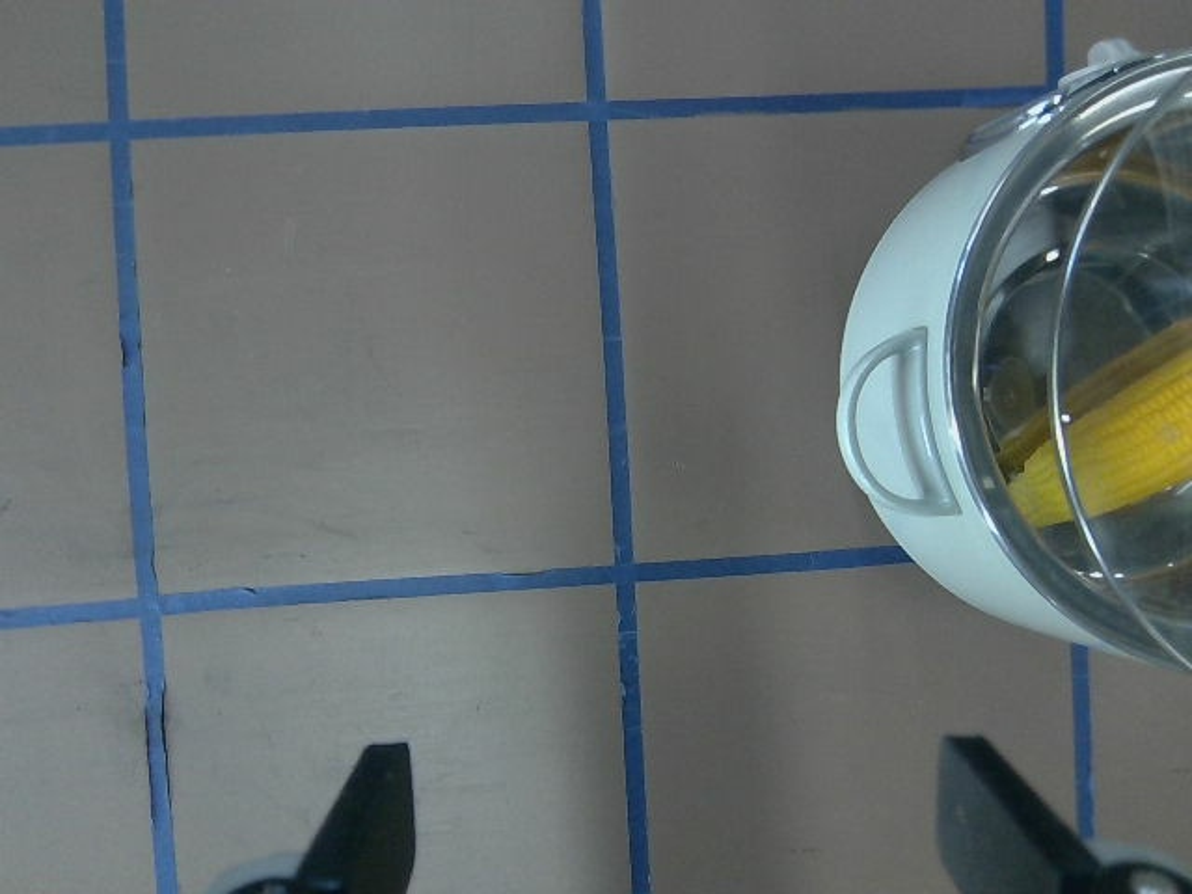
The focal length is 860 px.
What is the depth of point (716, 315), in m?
0.446
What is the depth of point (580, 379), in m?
0.442
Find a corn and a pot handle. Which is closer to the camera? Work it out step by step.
Corn: pixel (1131, 442), depth ≈ 36.6 cm
Pot handle: pixel (907, 345), depth ≈ 33.0 cm
Compare the depths: 33.0 < 36.6
Closer to the camera: pot handle
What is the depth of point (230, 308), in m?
0.432
